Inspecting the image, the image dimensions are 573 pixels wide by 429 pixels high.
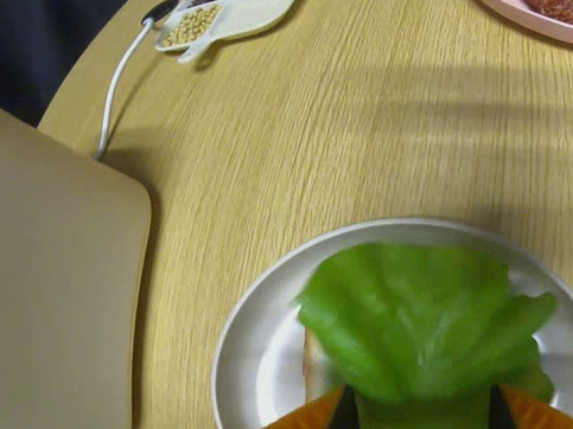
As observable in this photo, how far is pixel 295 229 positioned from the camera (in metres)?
0.238

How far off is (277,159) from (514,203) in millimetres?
155

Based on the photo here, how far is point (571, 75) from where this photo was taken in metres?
0.201

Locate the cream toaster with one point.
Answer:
(34, 283)

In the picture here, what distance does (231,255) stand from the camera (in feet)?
0.823

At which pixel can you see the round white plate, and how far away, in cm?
[242, 365], 20.2 cm

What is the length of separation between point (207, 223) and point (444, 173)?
0.160 m

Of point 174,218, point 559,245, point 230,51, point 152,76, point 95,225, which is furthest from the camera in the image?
point 152,76

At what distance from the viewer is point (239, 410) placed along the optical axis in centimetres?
19.6

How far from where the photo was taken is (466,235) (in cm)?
16.6

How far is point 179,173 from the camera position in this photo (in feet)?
0.969

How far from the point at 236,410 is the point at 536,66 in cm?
31.9

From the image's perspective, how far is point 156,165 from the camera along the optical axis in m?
0.311

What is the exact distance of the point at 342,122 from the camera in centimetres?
25.3

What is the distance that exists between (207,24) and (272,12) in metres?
0.077

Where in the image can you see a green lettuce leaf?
[414, 318]

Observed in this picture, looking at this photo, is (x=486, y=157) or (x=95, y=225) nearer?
(x=486, y=157)

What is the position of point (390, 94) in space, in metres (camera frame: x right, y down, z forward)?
(0.065, -0.095, 0.247)

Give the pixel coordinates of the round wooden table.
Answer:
[414,116]

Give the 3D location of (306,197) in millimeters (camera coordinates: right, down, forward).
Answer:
(12, -12, 243)

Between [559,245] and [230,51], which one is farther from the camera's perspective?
[230,51]
